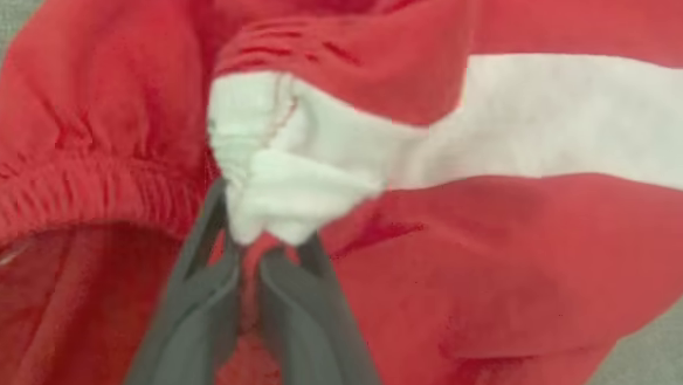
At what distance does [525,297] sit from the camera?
0.165 meters

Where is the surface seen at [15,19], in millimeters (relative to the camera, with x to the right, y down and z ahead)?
(-91, -49, 146)

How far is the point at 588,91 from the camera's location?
181 millimetres

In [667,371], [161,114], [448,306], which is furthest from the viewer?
[667,371]

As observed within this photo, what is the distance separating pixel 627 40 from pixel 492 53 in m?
0.045

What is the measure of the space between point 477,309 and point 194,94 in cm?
9.7

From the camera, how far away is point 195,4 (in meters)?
0.151

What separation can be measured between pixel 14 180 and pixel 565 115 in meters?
0.151

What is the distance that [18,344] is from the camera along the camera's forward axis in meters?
0.124

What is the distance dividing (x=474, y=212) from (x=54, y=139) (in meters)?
0.111

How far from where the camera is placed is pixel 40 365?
0.122m

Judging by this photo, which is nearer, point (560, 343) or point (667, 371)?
point (560, 343)

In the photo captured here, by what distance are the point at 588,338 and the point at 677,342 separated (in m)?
0.108

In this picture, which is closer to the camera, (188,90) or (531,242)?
(188,90)

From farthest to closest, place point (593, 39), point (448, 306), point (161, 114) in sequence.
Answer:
point (593, 39)
point (448, 306)
point (161, 114)

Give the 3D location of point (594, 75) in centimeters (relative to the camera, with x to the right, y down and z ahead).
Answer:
(7.5, -3.5, 18.3)

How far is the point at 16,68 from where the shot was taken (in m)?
0.126

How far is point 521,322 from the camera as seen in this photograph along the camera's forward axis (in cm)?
16.6

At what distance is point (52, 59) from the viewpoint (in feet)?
0.417

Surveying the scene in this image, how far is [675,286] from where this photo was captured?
179 millimetres

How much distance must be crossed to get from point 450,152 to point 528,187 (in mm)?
24

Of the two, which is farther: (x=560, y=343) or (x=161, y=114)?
(x=560, y=343)

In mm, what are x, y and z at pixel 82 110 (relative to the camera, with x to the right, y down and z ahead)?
(-62, -20, 128)
